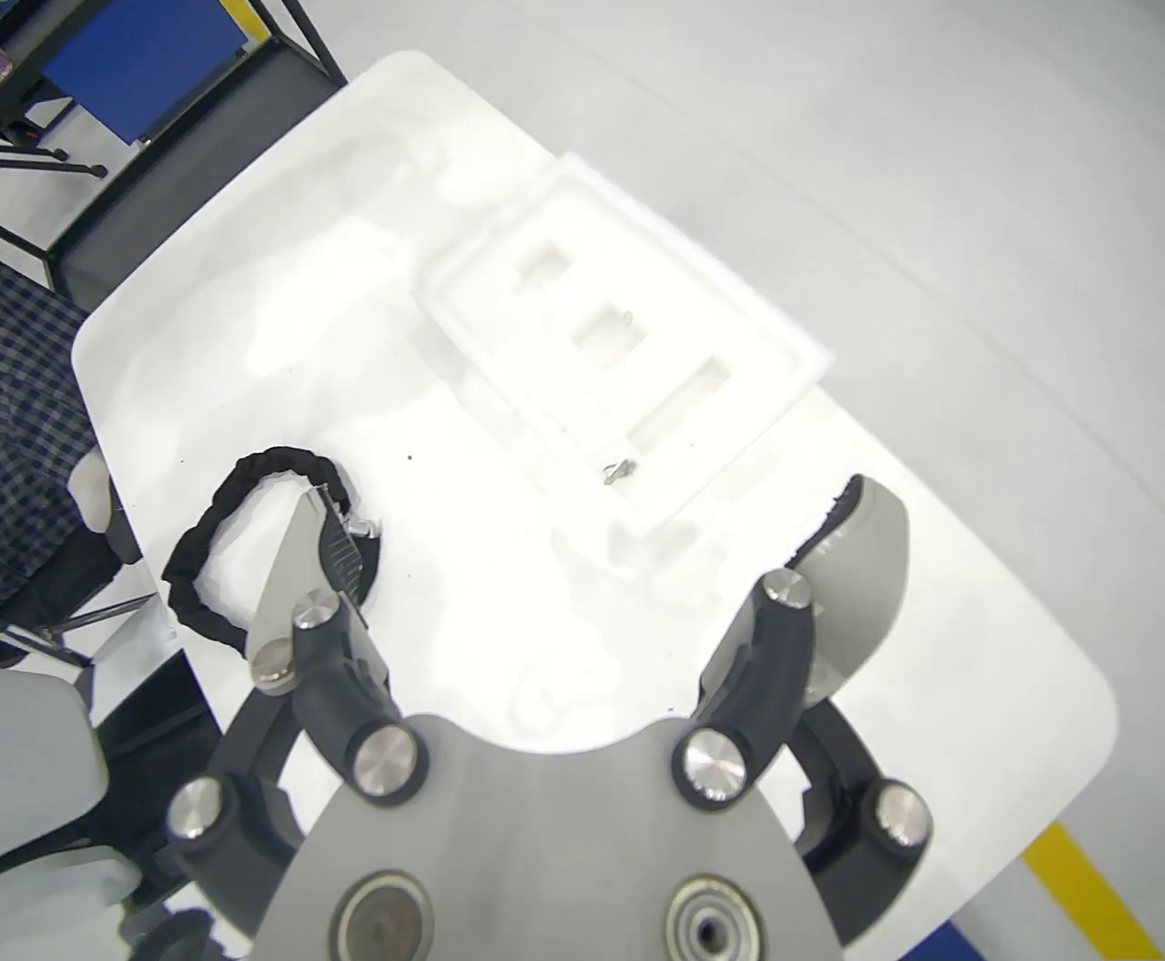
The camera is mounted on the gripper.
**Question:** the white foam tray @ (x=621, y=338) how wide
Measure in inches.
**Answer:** 8.2 inches.

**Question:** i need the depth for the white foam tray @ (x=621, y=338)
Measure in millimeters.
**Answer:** 366 millimeters.

